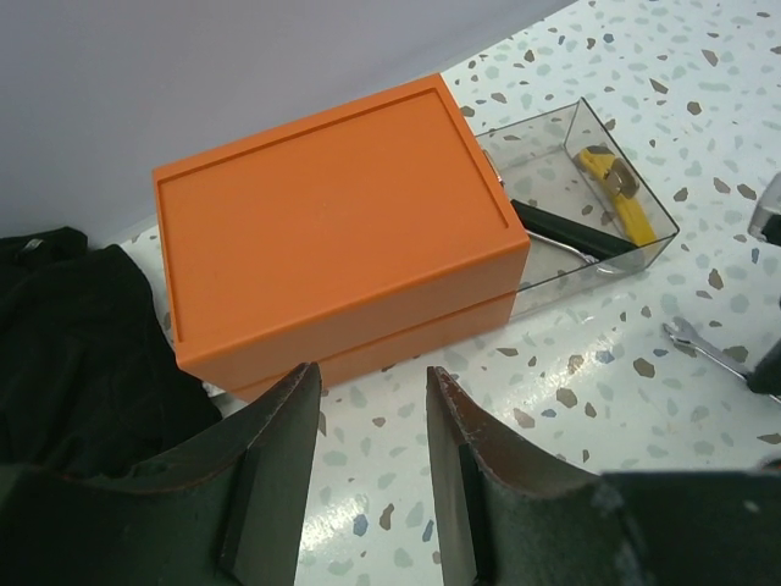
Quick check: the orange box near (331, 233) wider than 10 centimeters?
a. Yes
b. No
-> a. Yes
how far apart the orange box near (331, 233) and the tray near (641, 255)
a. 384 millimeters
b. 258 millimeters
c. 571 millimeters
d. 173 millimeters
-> b. 258 millimeters
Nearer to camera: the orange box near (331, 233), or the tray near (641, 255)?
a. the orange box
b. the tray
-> a. the orange box
